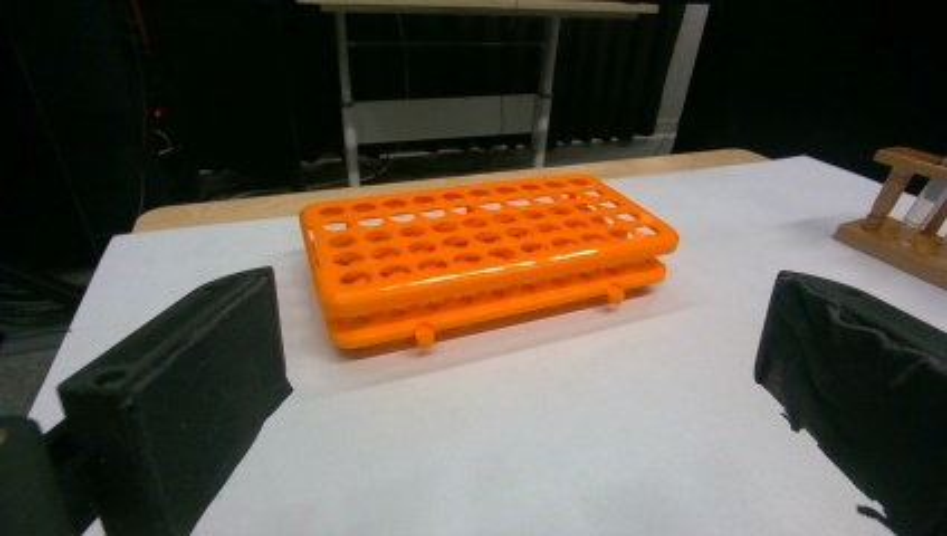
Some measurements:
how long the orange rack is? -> 23.9 cm
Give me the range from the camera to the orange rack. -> 30.6 cm
